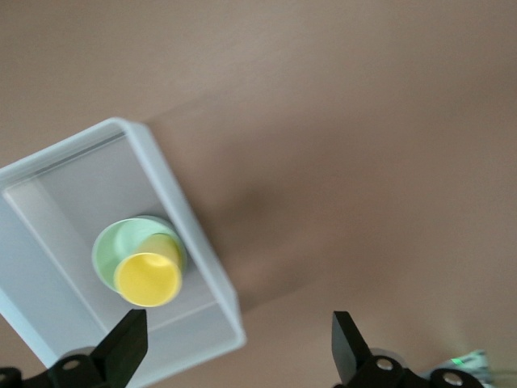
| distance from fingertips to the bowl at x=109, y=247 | 0.348 m. |
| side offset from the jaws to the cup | 0.137 m left. |
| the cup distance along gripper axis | 0.237 m. |
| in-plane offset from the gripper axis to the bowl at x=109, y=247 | 0.207 m left and 0.034 m down. |
